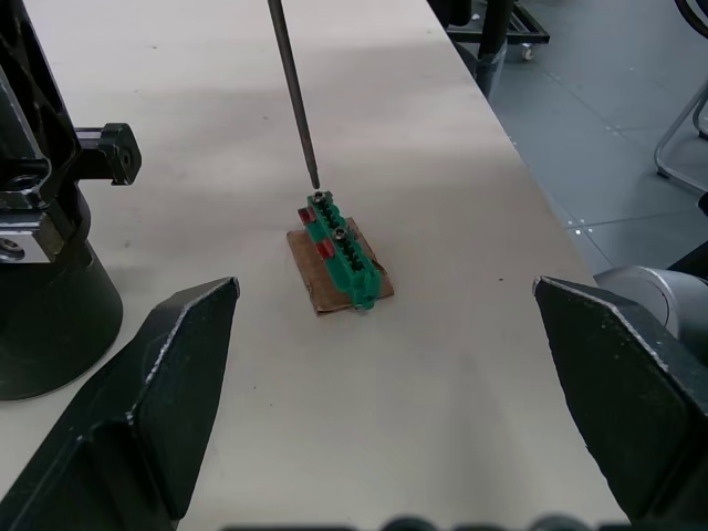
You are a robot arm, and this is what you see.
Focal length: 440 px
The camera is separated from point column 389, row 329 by 14.4 centimeters.
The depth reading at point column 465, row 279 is 15.8 centimeters.
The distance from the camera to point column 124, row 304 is 14.8 centimeters.
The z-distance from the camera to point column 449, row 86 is 25.8 centimeters.
